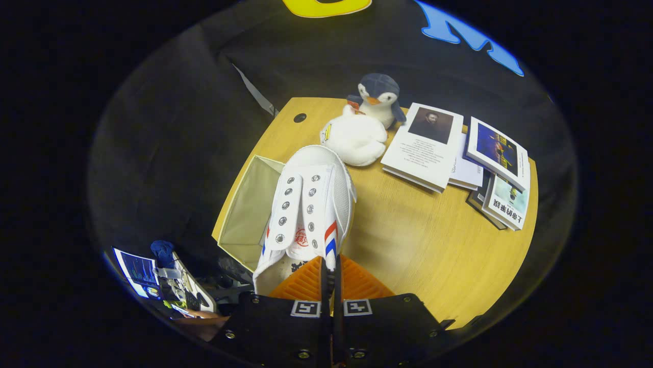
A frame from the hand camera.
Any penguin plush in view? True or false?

true

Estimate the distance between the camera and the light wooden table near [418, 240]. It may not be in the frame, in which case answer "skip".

approximately 14.0 inches

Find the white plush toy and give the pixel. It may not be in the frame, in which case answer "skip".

[353, 140]

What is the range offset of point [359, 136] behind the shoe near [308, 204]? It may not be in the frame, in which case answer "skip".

approximately 9.1 inches

